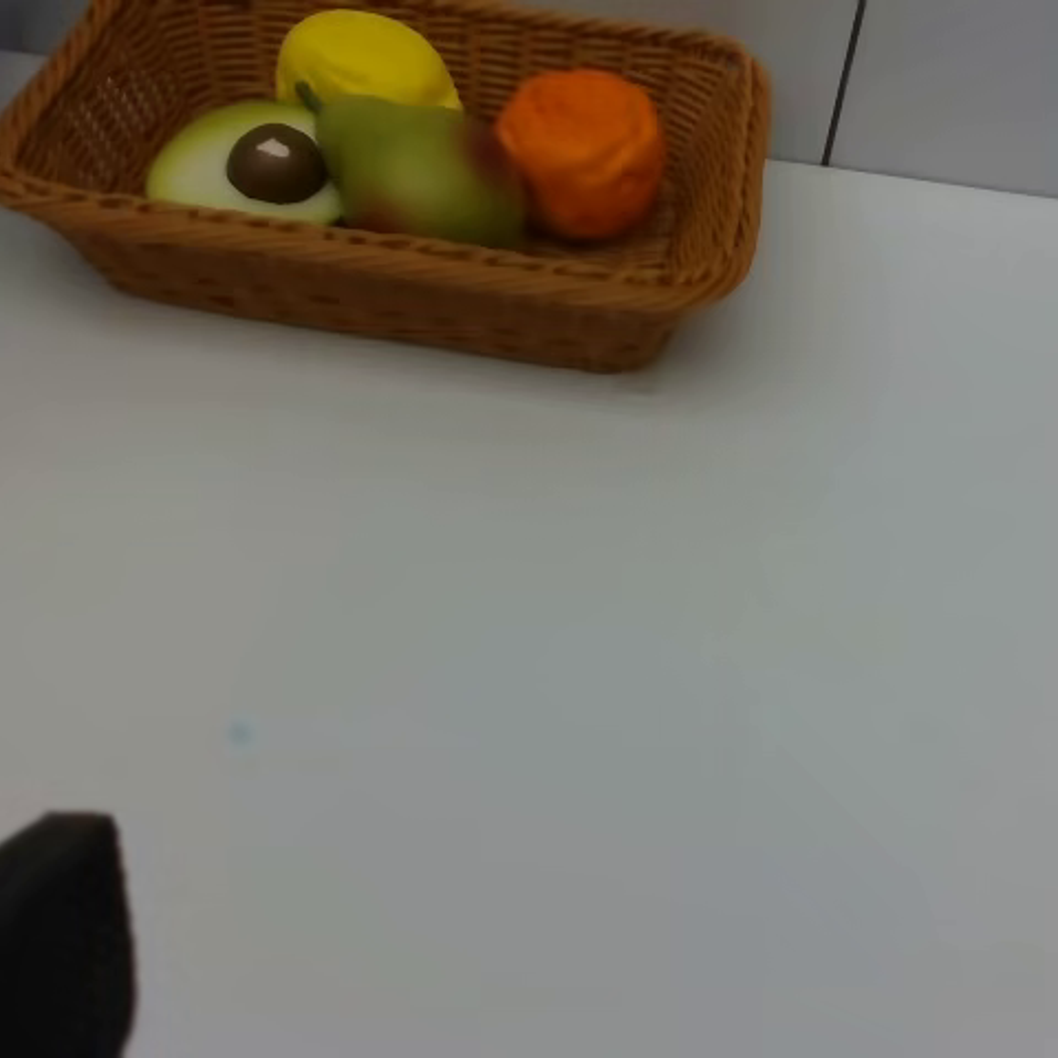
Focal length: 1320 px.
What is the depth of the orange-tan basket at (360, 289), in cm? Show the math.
True size ≈ 29.8 cm
Opposite edges: (4, 108), (761, 218)
Size in the image = √((761 − 4)² + (218 − 108)²) = 765 px
Distance from the camera = focal length × true size / size in the image = 1320 × 29.8 / 765 = 51.4 cm
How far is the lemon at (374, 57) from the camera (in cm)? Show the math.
True size ≈ 6.9 cm
Opposite edges: (279, 53), (444, 61)
Size in the image = √((444 − 279)² + (61 − 53)²) = 165 px
Distance from the camera = focal length × true size / size in the image = 1320 × 6.9 / 165 = 55.2 cm
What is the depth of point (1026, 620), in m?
0.483
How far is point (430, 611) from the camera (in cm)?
46.3
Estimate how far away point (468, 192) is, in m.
0.511
